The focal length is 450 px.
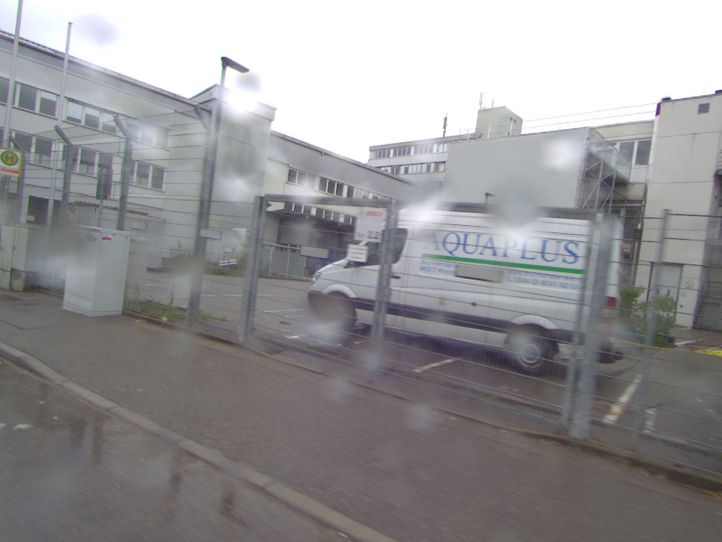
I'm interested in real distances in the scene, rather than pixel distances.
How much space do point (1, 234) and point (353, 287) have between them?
1035 cm

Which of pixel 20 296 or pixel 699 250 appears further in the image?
pixel 699 250

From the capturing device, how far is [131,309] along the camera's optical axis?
868cm

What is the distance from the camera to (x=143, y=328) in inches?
304

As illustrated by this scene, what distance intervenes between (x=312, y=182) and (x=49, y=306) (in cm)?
4664

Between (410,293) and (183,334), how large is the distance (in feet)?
12.5

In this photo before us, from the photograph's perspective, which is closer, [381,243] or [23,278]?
[381,243]

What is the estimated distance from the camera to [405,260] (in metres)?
8.01

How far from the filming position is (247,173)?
140 feet

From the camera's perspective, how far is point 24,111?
32.4 m

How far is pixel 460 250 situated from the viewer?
7.58 meters

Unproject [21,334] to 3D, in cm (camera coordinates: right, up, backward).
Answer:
(-476, -86, -661)

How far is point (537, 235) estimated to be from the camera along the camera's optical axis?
7.02 metres

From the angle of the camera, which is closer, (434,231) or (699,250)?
(434,231)

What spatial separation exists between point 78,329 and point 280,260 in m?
3.49

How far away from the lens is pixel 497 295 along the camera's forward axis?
23.7ft

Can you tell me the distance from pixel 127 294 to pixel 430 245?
5.76 metres

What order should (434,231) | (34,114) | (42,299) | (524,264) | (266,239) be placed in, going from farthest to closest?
(34,114) → (42,299) → (434,231) → (524,264) → (266,239)

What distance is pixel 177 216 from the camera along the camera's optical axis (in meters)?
39.5

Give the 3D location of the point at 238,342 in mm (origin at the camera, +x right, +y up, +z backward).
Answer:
(-1795, -1021, -6720)

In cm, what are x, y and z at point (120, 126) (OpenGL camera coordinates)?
(-451, 261, -879)

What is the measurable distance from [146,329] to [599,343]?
6.83m

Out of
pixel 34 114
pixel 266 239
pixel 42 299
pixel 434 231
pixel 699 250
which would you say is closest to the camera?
pixel 266 239
